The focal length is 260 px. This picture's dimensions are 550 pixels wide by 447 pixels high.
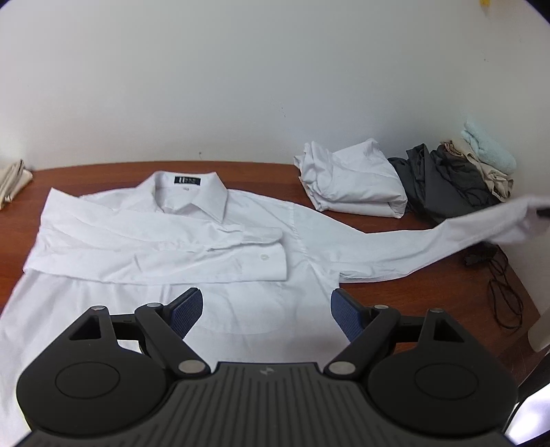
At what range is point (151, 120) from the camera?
54.4cm

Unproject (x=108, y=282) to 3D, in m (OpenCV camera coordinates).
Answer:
(-0.235, 0.076, 0.313)

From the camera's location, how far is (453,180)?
0.521 metres

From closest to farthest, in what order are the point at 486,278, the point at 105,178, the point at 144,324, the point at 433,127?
1. the point at 144,324
2. the point at 486,278
3. the point at 105,178
4. the point at 433,127

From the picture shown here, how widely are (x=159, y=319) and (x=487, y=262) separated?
0.719m

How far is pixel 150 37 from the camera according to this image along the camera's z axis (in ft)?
1.334

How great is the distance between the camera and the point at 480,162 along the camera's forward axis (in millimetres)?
465

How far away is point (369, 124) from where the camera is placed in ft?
2.057

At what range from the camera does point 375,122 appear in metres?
0.622

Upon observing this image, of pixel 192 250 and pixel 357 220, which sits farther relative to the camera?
pixel 357 220

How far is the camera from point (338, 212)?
53.6 centimetres

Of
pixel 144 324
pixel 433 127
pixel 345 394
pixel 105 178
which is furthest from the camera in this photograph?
pixel 433 127

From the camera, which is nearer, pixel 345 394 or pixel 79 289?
pixel 345 394

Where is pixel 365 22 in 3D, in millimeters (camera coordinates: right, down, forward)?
(232, -506, 435)

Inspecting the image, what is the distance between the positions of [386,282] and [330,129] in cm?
42.6

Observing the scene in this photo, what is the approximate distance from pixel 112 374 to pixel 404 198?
1.899 ft

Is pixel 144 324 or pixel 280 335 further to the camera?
pixel 280 335

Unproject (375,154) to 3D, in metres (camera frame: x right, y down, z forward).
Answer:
(0.267, -0.194, 0.591)

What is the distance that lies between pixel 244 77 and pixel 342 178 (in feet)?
1.063

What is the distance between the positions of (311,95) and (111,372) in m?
0.648

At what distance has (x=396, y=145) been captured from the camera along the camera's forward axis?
67.5 centimetres

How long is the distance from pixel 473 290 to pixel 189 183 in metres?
0.659

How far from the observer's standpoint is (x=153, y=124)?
0.553 meters
